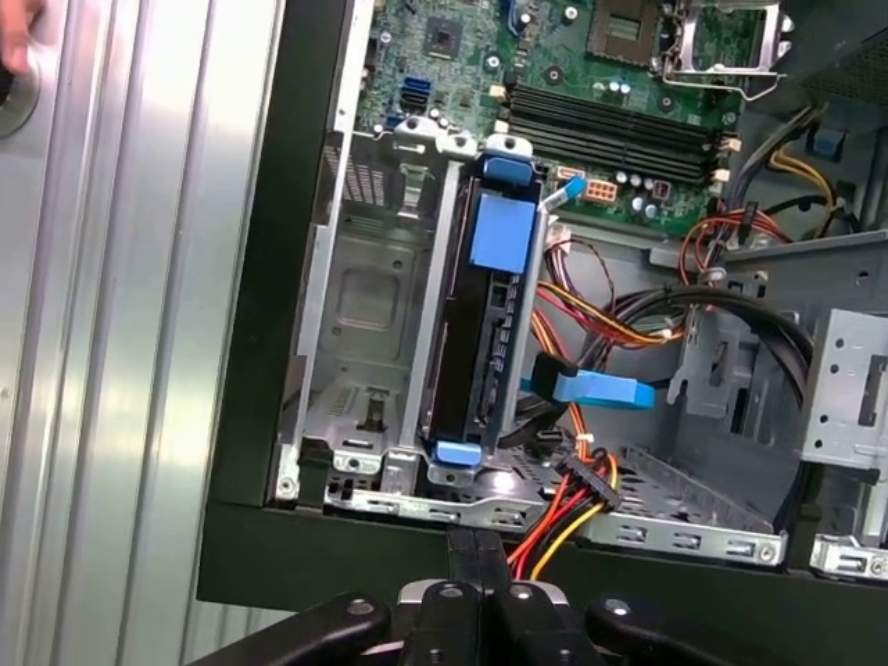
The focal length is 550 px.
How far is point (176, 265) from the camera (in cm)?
34.1
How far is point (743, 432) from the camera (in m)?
0.358
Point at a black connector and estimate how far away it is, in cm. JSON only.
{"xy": [572, 465], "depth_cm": 19.3}
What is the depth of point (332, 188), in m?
0.189
